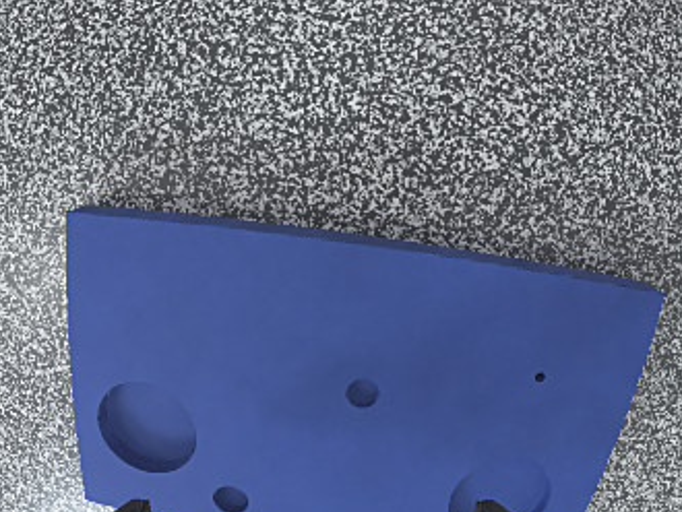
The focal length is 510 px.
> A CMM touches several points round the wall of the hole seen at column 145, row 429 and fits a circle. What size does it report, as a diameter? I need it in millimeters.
41 mm
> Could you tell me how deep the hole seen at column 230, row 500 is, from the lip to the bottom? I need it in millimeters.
5 mm
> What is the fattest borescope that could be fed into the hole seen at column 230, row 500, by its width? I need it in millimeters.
15 mm
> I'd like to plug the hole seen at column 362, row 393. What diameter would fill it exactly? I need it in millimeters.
12 mm
